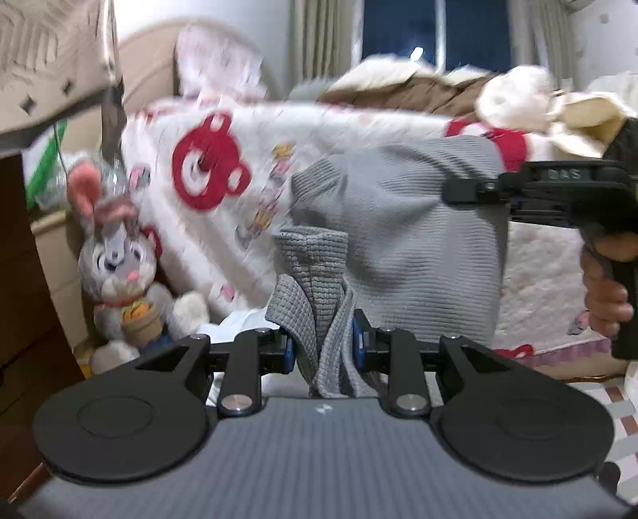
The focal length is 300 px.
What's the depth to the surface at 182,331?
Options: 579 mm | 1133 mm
579 mm
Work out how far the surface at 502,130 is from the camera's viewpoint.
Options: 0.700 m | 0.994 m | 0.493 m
0.493 m
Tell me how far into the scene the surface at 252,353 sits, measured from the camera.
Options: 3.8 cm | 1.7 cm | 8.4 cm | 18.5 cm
8.4 cm
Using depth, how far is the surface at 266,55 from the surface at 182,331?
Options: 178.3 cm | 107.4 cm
178.3 cm
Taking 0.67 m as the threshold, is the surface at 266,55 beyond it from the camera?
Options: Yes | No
Yes
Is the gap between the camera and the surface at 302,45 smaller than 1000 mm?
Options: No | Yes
No
